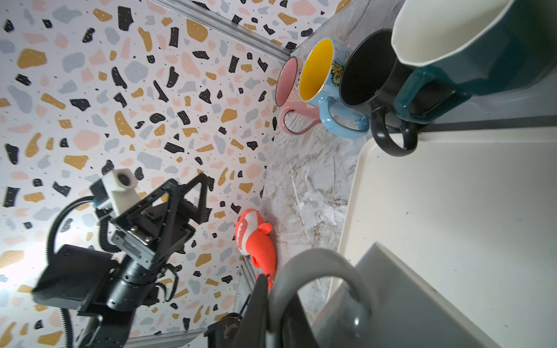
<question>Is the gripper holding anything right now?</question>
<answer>I can't see anything held in the gripper, though its dark fingers at the bottom edge are only partly in view.</answer>
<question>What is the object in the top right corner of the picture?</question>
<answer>It is a teal mug with a pale inside.</answer>
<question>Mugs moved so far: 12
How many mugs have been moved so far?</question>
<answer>12 mugs</answer>
<question>How far back from the lens is the orange fish toy at pixel x=256, y=238 (mm)? Number only.</question>
<answer>542</answer>
<question>Checking: how far is the spot at x=365, y=60 from my camera right now (mm)? Number only.</question>
<answer>245</answer>
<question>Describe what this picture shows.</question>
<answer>A tilted view from a robot's wrist shows a row of colourful mugs beside a pale tray, an orange and white toy, and a black robot arm over a terrazzo-patterned surface.</answer>
